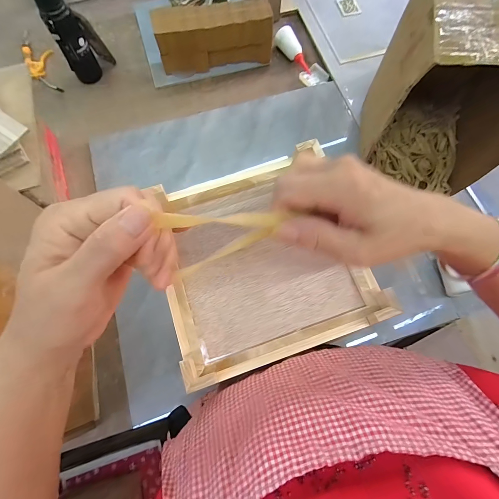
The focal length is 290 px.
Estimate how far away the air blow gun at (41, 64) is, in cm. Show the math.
Edge pixels: (24, 32), (63, 92)
Physical size ≈ 23.7 cm
Apparent size = √((63 − 24)² + (92 − 32)²) = 72 px
Depth = focal length × physical size / apparent size = 290 × 23.7 / 72 = 95.5 cm
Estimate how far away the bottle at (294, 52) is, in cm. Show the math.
Edge pixels: (283, 26), (308, 73)
Physical size ≈ 18.2 cm
Apparent size = √((308 − 283)² + (73 − 26)²) = 53 px
Depth = focal length × physical size / apparent size = 290 × 18.2 / 53 = 99.6 cm
